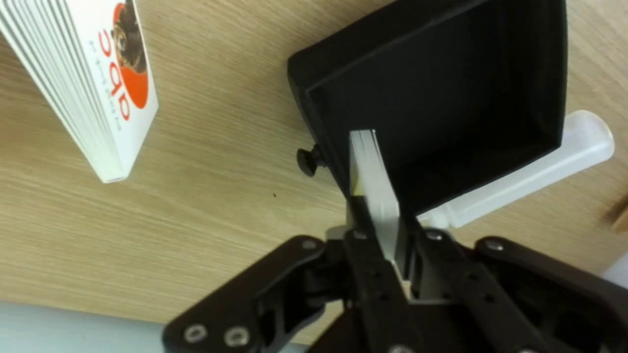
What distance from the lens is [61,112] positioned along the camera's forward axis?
0.524 ft

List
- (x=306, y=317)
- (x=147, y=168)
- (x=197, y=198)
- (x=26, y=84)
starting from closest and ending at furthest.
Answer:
1. (x=306, y=317)
2. (x=26, y=84)
3. (x=147, y=168)
4. (x=197, y=198)

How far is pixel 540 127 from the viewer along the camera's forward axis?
0.276 meters

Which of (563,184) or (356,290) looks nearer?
(356,290)

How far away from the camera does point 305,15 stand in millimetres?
252

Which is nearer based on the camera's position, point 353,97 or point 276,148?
point 353,97

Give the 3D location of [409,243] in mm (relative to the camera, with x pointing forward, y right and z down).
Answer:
(137, 37, 25)

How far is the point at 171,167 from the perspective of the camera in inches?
11.75

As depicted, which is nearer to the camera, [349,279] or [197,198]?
[349,279]

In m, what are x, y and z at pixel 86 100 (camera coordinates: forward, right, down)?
(0.159, -0.100, -0.034)

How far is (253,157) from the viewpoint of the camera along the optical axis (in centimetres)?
30.7

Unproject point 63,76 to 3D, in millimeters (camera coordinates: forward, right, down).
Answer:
(152, -105, -43)

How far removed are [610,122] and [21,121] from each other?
1.680 ft

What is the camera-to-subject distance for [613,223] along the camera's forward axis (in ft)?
1.466

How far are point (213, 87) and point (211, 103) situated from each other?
1.3cm

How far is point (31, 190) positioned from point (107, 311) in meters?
0.158

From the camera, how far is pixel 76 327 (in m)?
0.381

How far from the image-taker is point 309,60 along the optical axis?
23.9cm

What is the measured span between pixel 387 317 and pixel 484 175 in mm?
230

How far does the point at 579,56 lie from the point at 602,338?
12.01 inches

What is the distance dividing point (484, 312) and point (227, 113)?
9.42 inches

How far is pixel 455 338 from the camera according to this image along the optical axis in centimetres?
8.4

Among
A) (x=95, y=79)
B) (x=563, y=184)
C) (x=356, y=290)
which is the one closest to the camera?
(x=356, y=290)
